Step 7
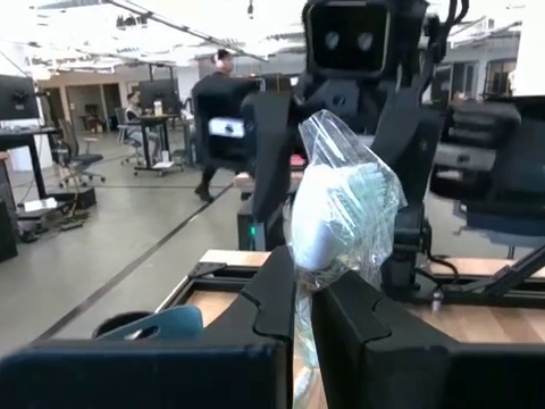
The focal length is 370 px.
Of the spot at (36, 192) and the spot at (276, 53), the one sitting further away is the spot at (276, 53).
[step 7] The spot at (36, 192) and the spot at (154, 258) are 8.3 feet apart.
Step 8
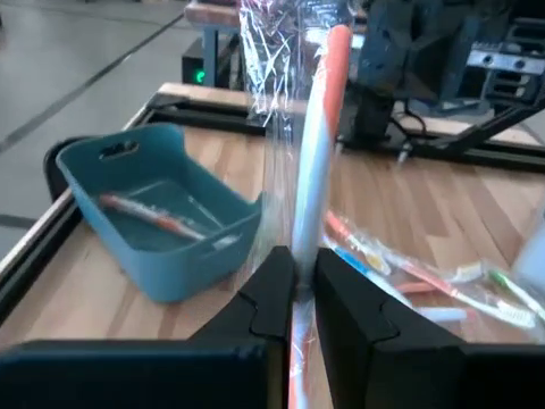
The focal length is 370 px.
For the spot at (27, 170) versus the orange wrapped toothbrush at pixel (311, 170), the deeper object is the spot at (27, 170).
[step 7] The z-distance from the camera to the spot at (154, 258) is 10.1 feet.
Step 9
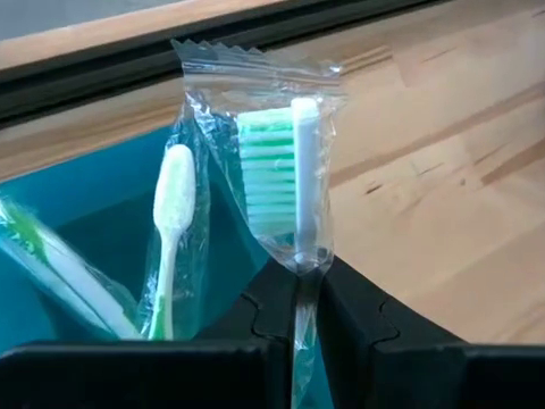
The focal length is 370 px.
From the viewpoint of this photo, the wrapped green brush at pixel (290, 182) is 0.3 feet away.
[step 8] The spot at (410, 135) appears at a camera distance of 2.1 feet.
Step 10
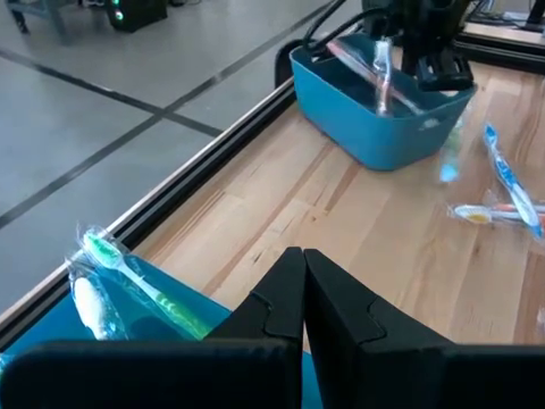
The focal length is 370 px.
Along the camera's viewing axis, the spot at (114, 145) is 6.4 feet out.
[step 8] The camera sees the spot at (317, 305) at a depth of 0.3 feet.
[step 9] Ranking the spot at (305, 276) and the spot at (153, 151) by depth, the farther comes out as the spot at (153, 151).
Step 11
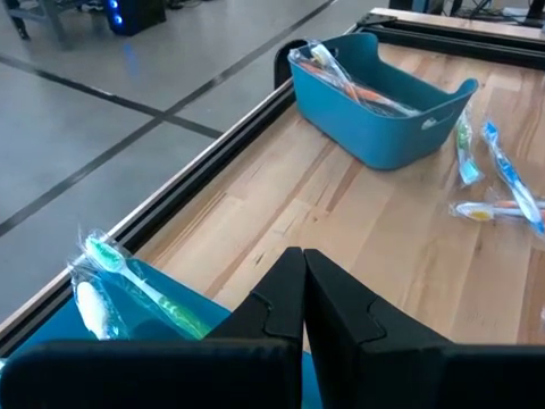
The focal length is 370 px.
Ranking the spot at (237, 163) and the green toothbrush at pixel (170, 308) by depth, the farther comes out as the spot at (237, 163).
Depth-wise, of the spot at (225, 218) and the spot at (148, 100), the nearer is the spot at (225, 218).
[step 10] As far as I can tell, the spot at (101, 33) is 10.4 feet from the camera.
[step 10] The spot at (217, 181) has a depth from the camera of 1.4 feet.
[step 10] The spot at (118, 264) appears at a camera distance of 0.8 feet.
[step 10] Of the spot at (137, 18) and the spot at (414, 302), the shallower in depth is the spot at (414, 302).
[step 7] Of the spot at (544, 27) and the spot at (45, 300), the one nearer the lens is the spot at (45, 300).
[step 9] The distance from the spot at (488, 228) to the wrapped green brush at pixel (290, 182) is 0.8 feet.
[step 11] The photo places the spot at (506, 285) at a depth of 1.0 feet.
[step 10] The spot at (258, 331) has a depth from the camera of 0.2 feet.
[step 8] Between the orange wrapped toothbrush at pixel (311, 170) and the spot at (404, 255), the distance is 1.2 feet.
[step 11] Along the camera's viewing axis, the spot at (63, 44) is 10.2 feet out.
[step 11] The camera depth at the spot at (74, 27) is 11.1 feet.
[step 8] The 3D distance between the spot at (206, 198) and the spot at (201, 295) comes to 0.4 feet.
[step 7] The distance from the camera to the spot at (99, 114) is 18.3 feet.
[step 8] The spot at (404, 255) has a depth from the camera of 1.4 feet.
